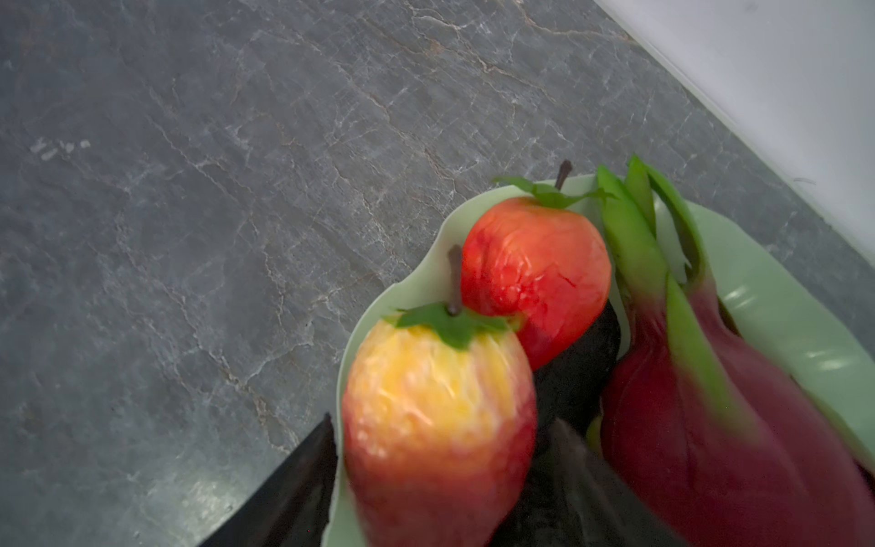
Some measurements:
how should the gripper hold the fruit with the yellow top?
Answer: gently, around its sides
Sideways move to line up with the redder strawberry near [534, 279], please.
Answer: Right: 3.2 centimetres.
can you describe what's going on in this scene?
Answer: a gripper is hovering over a pale green dish of fruit that looks fake. the dish sits on a grey, marble-look surface with thin veins running through it. there's a plain whitish area in the top right corner.
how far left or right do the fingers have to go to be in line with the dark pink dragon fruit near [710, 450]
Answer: Right: 8.4 centimetres.
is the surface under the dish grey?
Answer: yes, it's grey with thin brownish and white veins.
